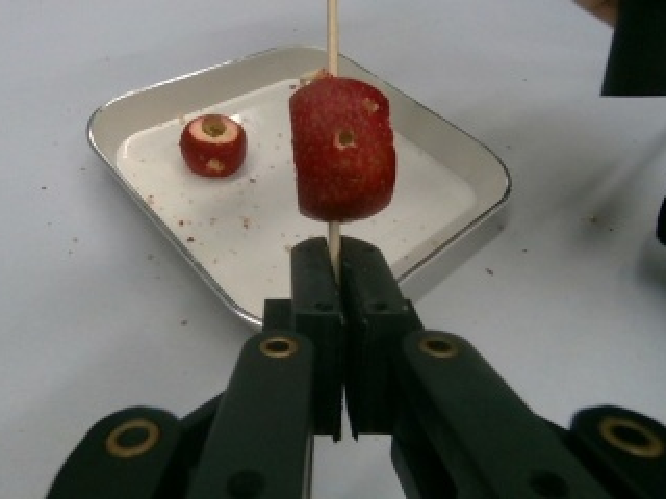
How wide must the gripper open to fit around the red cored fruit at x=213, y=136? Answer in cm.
2.9

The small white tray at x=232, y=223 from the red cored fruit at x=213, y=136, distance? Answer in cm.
4.3

